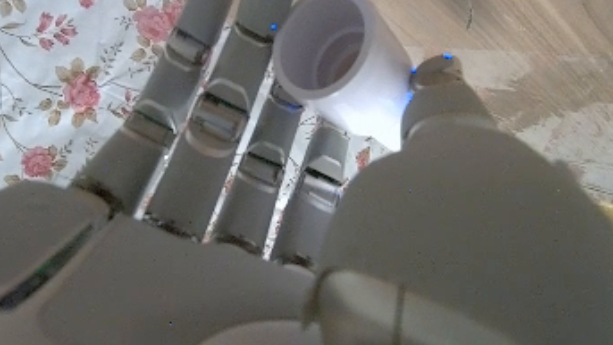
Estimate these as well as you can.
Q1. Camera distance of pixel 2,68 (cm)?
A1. 55.2 centimetres

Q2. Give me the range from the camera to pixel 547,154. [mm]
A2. 477 millimetres

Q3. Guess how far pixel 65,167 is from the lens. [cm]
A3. 63.6 centimetres

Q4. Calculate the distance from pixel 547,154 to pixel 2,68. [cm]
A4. 74.4 centimetres

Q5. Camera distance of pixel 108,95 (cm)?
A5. 63.3 centimetres

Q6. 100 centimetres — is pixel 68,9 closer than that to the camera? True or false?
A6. true

